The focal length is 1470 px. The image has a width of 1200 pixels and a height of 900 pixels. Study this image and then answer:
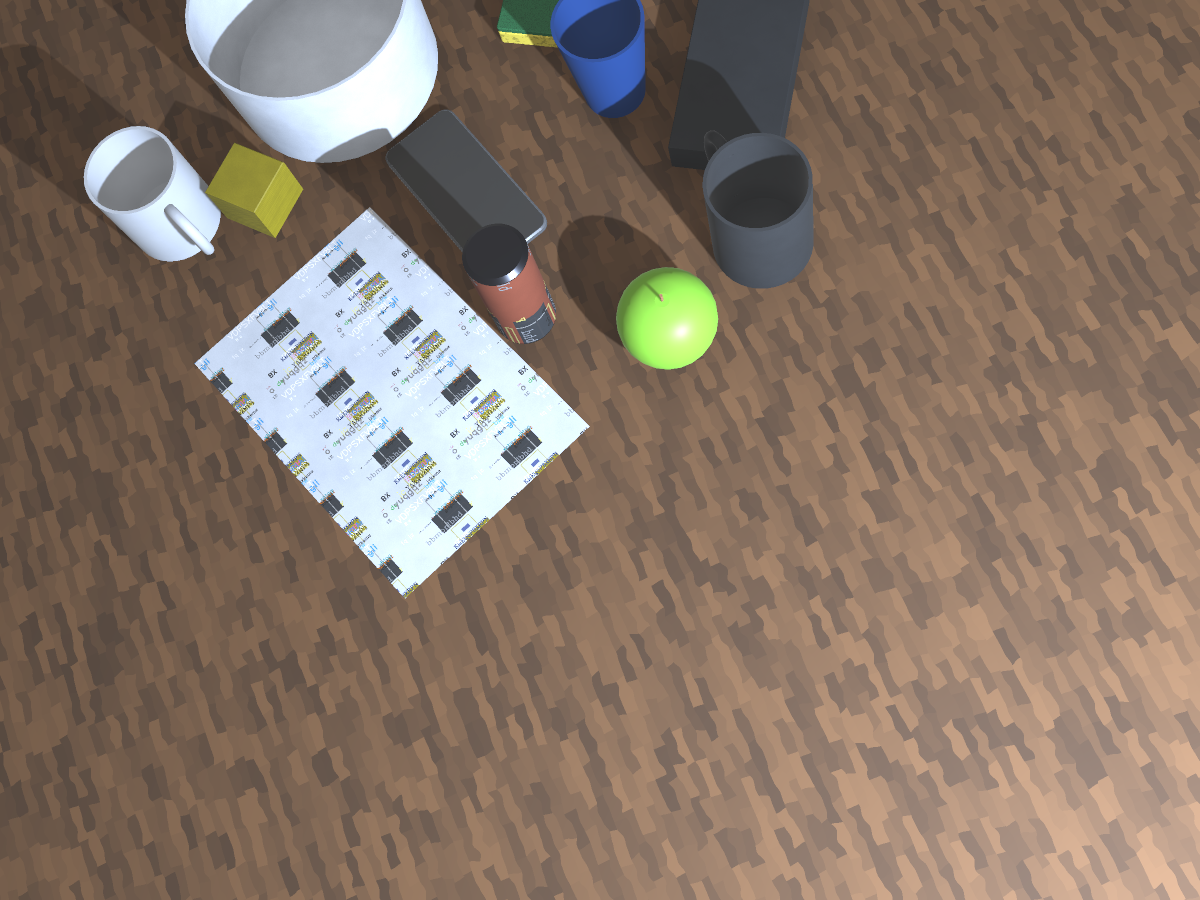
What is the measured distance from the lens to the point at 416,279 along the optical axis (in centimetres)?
129.8

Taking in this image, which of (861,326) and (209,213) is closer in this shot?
(861,326)

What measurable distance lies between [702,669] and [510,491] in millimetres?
219

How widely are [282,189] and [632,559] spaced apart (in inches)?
18.13

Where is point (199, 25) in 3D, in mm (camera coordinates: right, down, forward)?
(-355, -376, 1299)

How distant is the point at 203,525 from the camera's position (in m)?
1.258

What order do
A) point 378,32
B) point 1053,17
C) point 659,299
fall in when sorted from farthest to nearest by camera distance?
point 378,32
point 1053,17
point 659,299

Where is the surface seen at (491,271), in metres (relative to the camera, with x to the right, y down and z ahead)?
(-0.084, -0.139, 1.141)

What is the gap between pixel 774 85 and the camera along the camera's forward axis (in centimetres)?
126.3

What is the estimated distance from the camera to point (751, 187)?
4.097 feet

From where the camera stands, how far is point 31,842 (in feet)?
3.931

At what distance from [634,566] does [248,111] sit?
1.715 feet

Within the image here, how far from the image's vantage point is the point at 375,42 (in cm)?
137.3

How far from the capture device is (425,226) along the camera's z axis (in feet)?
4.306

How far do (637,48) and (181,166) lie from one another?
0.405 meters

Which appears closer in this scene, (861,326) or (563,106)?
(861,326)

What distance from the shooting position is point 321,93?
1.234 meters
